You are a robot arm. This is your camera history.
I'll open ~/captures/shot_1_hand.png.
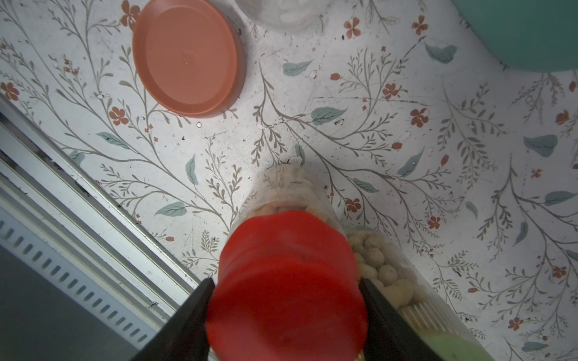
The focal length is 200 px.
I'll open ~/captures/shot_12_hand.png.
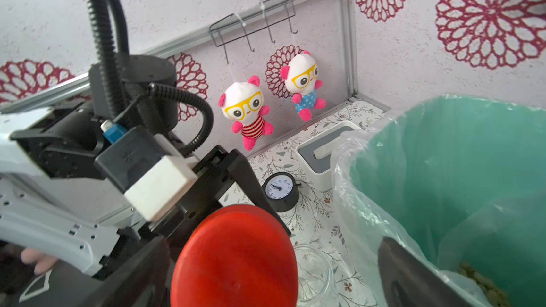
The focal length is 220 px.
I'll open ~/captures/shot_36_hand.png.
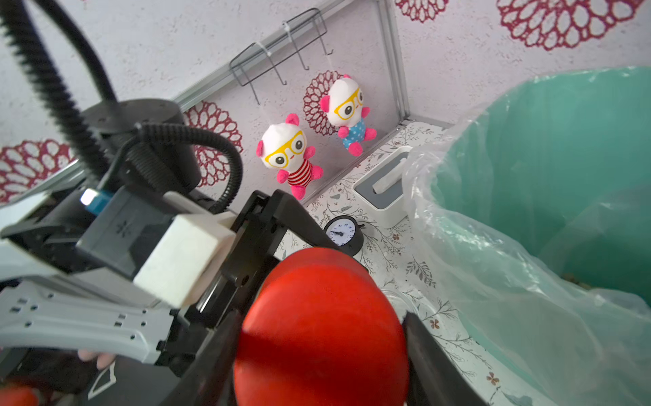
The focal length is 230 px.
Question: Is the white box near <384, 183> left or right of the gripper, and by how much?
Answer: right by 5 inches

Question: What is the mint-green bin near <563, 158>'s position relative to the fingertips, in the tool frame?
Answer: right by 11 inches, then up by 0 inches, then forward by 7 inches

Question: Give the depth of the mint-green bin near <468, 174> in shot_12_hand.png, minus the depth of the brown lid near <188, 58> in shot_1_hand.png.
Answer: 6 inches

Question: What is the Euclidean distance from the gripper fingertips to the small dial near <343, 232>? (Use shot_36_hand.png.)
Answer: 16 inches

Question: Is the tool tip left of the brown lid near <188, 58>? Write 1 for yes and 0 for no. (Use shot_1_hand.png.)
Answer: 0

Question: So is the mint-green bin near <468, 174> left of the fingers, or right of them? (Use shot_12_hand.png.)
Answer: right

